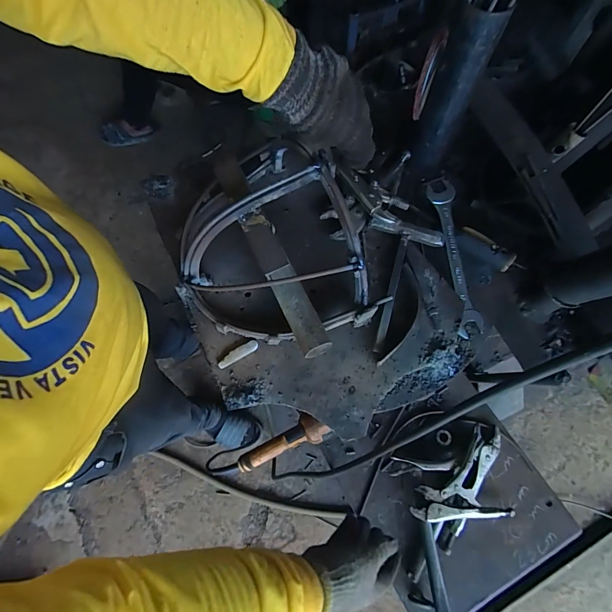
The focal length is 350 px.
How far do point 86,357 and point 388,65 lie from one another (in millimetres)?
1643

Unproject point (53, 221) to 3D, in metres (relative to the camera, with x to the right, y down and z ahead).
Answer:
(-0.208, -0.069, 0.291)

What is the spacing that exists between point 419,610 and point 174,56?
2.605 feet

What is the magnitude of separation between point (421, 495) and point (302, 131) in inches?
23.07

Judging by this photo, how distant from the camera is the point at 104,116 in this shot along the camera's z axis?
1.54 meters

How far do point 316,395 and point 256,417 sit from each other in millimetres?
834

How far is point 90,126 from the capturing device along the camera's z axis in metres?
1.57

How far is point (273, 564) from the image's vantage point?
1.235 feet

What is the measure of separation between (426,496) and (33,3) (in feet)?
2.40

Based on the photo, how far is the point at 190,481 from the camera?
1091 mm

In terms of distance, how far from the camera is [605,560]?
3.417ft

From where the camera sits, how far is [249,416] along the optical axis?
1.16 meters

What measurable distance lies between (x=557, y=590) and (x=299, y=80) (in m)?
1.43

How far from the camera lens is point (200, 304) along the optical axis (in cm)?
40.9

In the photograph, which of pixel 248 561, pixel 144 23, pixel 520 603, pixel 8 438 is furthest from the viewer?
pixel 520 603

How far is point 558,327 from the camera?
1.503 feet

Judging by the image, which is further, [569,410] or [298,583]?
[569,410]

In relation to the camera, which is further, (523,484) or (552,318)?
(523,484)

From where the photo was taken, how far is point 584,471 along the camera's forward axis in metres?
1.12

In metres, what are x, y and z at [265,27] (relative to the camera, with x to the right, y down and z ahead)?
(-0.036, -0.242, 0.307)

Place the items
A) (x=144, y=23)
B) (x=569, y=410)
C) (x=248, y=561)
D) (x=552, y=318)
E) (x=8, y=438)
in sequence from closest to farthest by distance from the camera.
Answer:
1. (x=8, y=438)
2. (x=144, y=23)
3. (x=248, y=561)
4. (x=552, y=318)
5. (x=569, y=410)

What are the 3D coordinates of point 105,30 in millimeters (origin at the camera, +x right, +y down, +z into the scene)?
(-142, -195, 250)

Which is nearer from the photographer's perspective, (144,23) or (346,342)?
(144,23)
